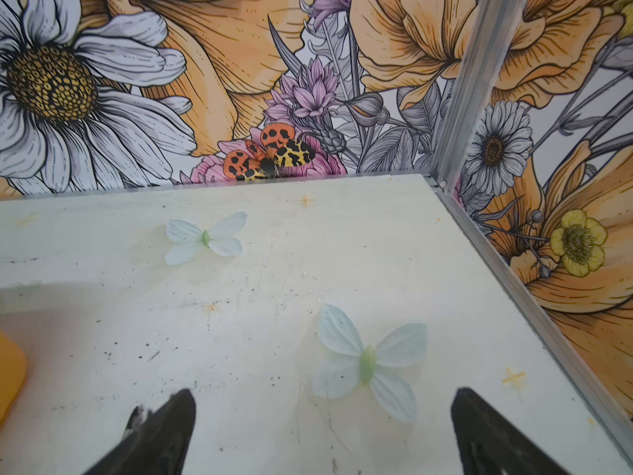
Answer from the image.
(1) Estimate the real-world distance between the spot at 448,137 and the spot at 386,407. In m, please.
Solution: 0.420
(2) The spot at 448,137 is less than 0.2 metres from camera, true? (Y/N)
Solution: N
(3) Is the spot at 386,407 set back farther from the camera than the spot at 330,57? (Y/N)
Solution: N
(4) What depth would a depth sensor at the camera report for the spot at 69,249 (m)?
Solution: 0.323
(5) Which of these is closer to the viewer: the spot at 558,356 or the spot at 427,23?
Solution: spot at 558,356
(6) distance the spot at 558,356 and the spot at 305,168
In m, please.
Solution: 0.408
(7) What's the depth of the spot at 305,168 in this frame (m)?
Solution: 0.480
